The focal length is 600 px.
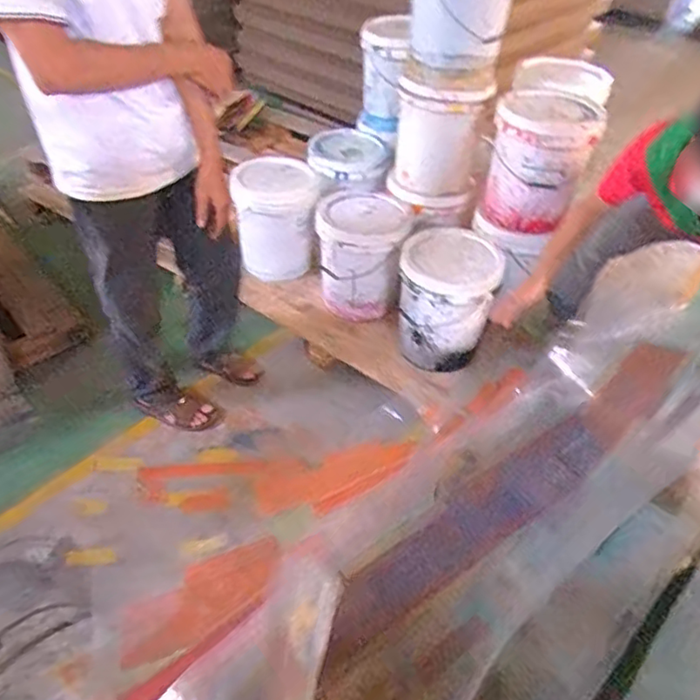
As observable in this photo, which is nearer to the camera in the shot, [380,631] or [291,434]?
[380,631]

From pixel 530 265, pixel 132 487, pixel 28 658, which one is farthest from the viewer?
pixel 530 265

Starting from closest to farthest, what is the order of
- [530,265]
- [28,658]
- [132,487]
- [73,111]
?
[73,111] → [28,658] → [132,487] → [530,265]

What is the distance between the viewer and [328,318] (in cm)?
210.8

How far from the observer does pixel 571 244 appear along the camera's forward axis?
5.197 ft

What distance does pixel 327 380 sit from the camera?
202.8cm

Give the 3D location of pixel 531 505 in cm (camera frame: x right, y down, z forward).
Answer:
(41.9, 35.9, 138.7)

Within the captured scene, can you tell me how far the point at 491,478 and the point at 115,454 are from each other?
3.475ft

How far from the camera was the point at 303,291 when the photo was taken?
7.105 ft

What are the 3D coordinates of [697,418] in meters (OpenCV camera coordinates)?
(0.813, 0.160, 1.405)

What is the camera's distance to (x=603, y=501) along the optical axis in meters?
1.293

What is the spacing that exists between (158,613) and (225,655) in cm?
25.6

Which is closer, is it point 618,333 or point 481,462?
point 481,462

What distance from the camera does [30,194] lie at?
2359mm

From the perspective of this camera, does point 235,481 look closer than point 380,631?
No

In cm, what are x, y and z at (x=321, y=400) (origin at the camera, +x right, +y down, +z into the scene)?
(-9.3, 16.7, 196.9)

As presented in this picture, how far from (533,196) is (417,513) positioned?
38.55 inches

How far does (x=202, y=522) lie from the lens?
1.646 m

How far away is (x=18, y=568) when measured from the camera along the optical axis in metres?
1.478

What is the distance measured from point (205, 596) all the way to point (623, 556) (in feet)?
3.121

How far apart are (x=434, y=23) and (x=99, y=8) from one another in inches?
40.70

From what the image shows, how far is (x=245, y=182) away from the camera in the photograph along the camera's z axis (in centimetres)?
200.4

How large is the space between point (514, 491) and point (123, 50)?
1.242m
